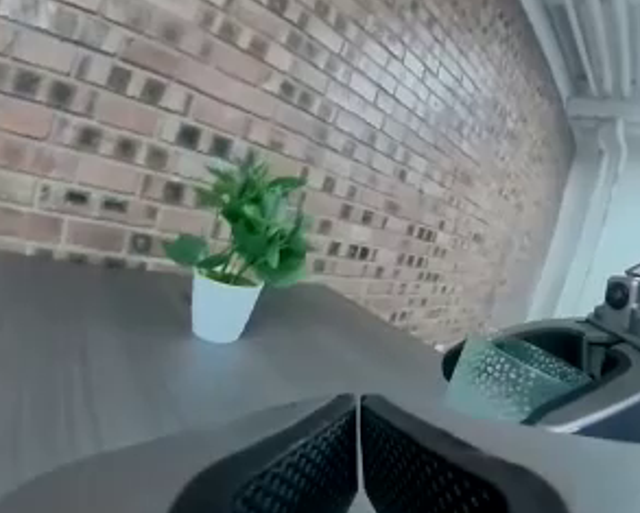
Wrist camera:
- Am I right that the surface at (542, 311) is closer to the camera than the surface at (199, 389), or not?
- No
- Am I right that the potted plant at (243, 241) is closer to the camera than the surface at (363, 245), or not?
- Yes
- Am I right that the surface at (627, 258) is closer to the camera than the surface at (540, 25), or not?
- No
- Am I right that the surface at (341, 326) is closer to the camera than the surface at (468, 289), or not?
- Yes
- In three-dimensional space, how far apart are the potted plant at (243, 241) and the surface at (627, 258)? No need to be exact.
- About 11 feet
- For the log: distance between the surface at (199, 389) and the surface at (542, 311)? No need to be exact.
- About 11 feet
